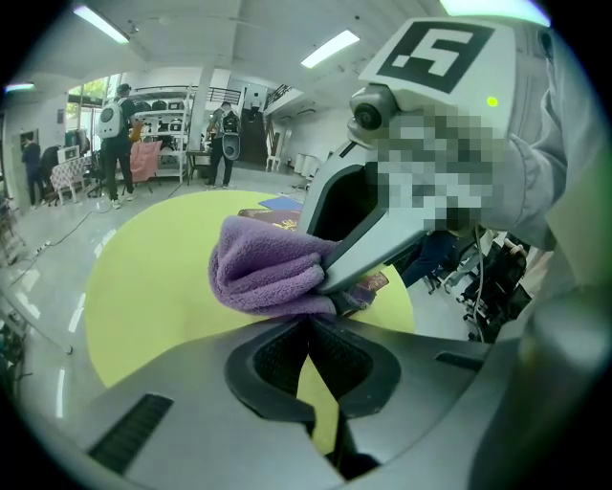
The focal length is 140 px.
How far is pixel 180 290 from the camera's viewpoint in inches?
5.23

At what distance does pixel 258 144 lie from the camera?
453.1cm

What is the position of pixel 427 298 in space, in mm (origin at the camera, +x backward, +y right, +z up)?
(-1798, 1912, -874)

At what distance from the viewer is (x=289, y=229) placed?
9.08 inches

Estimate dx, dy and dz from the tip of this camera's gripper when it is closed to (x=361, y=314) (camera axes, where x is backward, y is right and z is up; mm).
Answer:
(-79, 72, -50)

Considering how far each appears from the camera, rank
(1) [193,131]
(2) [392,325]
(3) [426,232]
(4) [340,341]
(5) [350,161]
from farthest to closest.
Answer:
(1) [193,131]
(2) [392,325]
(5) [350,161]
(3) [426,232]
(4) [340,341]

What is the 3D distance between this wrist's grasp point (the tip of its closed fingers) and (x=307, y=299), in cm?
1.1

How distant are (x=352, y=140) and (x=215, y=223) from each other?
27.8 centimetres

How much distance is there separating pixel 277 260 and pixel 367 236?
0.218 feet

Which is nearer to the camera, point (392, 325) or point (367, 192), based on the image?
point (367, 192)

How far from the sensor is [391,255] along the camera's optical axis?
9.1cm

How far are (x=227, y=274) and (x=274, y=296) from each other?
0.037 metres

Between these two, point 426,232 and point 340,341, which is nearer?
point 340,341

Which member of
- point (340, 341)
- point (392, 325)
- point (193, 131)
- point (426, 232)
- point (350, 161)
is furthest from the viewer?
point (193, 131)

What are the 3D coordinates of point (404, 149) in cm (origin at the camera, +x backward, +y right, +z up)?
(-7.9, 6.9, 6.5)

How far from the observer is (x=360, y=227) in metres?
0.103

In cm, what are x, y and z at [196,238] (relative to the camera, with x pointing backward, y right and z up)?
(-21.2, -18.7, 0.7)

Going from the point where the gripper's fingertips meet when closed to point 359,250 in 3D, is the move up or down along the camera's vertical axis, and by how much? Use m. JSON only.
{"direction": "up", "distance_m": 0.048}

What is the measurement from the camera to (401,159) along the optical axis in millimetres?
84

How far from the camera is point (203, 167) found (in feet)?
9.033

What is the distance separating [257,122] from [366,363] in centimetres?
604.5

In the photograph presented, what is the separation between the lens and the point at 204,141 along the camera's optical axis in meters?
2.623

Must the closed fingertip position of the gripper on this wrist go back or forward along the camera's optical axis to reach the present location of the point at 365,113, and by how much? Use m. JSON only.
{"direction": "back", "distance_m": 0.031}

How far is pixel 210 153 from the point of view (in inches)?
96.00

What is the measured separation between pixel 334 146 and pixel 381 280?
17.891 feet

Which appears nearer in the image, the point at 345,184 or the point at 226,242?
the point at 226,242

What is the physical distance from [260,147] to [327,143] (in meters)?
2.436
